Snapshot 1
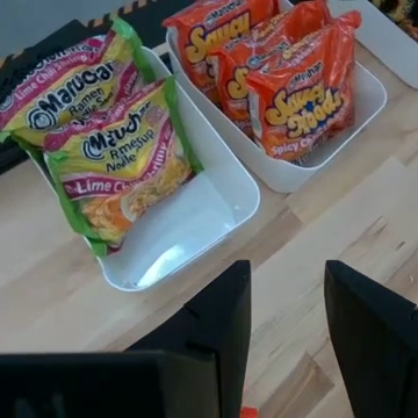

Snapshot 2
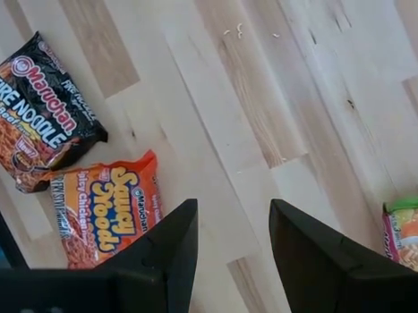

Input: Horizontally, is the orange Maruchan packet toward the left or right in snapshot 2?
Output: left
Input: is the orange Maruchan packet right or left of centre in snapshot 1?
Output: right
